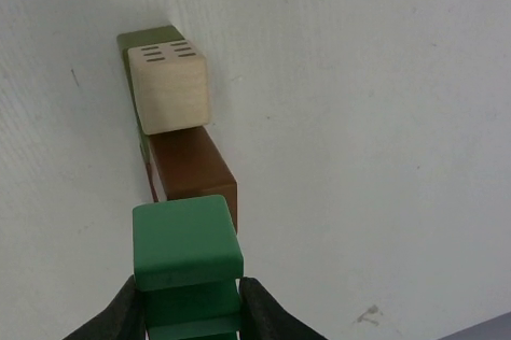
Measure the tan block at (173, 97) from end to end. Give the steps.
Physical size ≈ 3.7 cm
Opposite edges: (163, 42), (179, 129)
Size in the image = √((179 - 163)² + (129 - 42)²) = 88 px
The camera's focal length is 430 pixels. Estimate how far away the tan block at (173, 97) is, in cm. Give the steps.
Depth = focal length · physical size / size in the image = 430 · 3.7 / 88 = 18.1 cm
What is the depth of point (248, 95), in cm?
23.8
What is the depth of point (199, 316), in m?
0.13
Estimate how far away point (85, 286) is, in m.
0.29
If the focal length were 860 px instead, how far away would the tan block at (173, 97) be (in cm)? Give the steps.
Depth = focal length · physical size / size in the image = 860 · 3.7 / 88 = 36.2 cm
